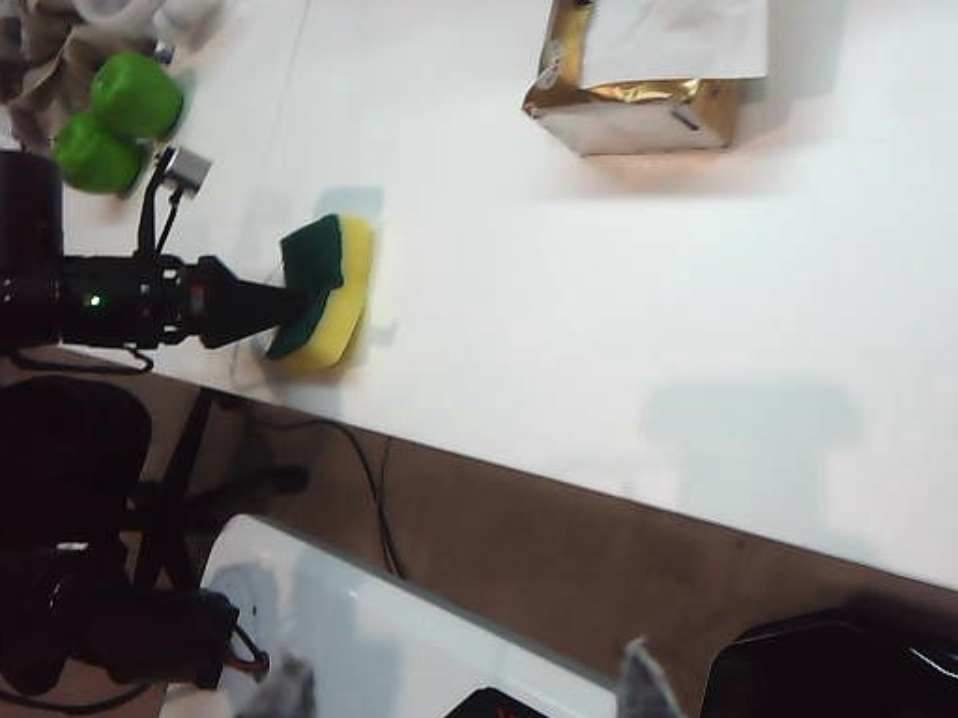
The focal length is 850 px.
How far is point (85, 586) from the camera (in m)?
0.50
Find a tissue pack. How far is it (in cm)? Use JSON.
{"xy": [655, 113], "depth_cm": 39.5}
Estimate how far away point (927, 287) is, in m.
0.34
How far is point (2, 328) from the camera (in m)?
0.50
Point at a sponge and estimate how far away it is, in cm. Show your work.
Location: (326, 253)
Opposite edges: (310, 371), (331, 215)
Apparent size = √((331 - 310)² + (371 - 215)²) = 157 px
Actual size ≈ 10.8 cm
Distance from the camera = focal length × actual size / apparent size = 850 × 10.8 / 157 = 58.5 cm
